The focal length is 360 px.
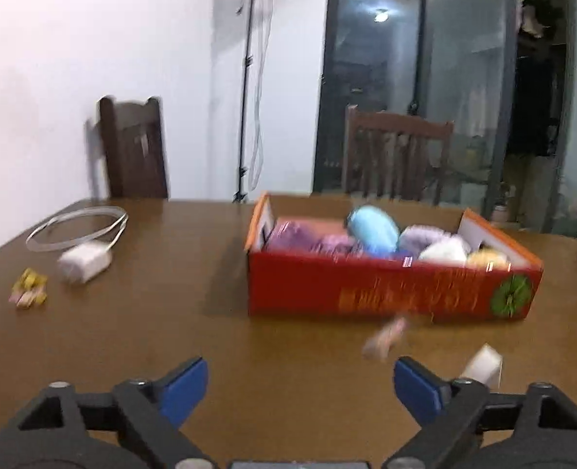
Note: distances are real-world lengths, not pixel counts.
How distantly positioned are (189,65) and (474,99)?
164.2 centimetres

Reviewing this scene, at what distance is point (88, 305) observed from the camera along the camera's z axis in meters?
0.341

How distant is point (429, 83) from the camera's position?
1.890 metres

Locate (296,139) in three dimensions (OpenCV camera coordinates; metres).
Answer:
(0.040, -0.522, 1.940)

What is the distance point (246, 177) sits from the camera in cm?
198.8

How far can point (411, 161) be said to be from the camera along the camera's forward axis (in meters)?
1.386

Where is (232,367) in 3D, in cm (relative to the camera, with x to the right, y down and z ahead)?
(-4.6, 10.5, 27.4)

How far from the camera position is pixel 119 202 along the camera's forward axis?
71.0 centimetres

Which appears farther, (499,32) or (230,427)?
(499,32)

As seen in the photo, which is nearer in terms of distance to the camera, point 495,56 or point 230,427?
point 230,427

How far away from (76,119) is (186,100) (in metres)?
0.870

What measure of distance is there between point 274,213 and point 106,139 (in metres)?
0.492

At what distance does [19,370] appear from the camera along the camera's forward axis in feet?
0.773

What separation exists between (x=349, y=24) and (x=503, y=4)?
3.460 ft

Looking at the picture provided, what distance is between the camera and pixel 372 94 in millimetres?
1964

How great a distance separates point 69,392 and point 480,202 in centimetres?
248.1

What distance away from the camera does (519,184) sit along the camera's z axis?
2704mm

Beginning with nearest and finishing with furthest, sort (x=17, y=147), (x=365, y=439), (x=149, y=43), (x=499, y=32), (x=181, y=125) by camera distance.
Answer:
(x=365, y=439) < (x=17, y=147) < (x=149, y=43) < (x=181, y=125) < (x=499, y=32)

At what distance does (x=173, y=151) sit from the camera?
4.625 feet

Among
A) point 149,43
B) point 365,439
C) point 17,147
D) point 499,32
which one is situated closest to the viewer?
point 365,439

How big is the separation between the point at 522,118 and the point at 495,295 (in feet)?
9.877

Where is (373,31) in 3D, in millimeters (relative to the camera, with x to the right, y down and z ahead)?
(473, -1187, 1829)
